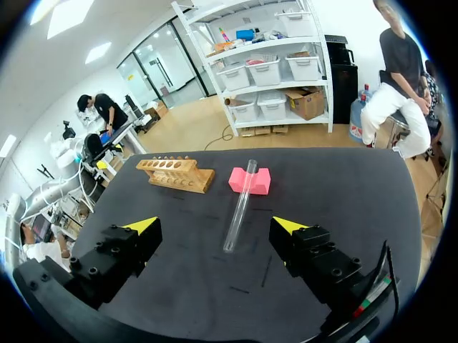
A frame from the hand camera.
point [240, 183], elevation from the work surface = 3.0 centimetres
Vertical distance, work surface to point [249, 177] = 2.8 centimetres
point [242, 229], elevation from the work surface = 0.0 centimetres
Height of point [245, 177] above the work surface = 2.8 centimetres
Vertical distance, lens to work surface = 27.4 centimetres
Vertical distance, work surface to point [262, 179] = 4.1 centimetres
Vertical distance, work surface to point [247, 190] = 1.8 centimetres
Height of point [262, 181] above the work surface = 4.0 centimetres
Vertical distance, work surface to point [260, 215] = 0.0 centimetres
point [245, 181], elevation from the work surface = 2.7 centimetres
